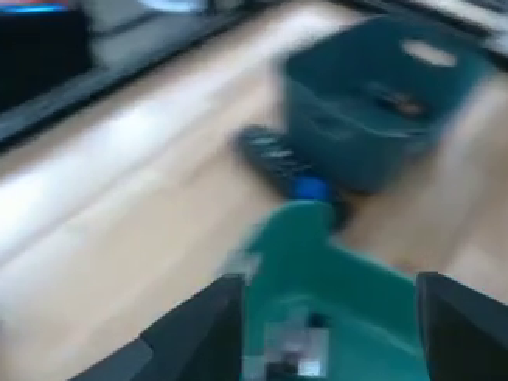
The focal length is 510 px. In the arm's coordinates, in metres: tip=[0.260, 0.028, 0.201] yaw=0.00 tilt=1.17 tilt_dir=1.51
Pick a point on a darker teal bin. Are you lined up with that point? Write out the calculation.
Darker teal bin: pixel (353, 136)
Where the gripper would land, going straight down: below the image
Gap right in the image ≈ 0.059 m
Gap up in the image ≈ 0.269 m
Image right, in the arm's axes = (cos(yaw), sin(yaw)) = (cos(0.00), sin(0.00)) = (1.000, 0.000)
Image up, in the arm's axes = (-sin(yaw), cos(yaw)) = (0.000, 1.000)
Move = gap right × image right + gap up × image up = 0.059 × (1.000, 0.000) + 0.269 × (0.000, 1.000) = (0.059, 0.269) m
Target = tip + move = (0.260, 0.028) + (0.059, 0.269) = (0.319, 0.297) m
Length of the move = √(0.059² + 0.269²) = 0.275 m
Lined up (within 0.02 m)? 0.275 ≥ 0.02, so no
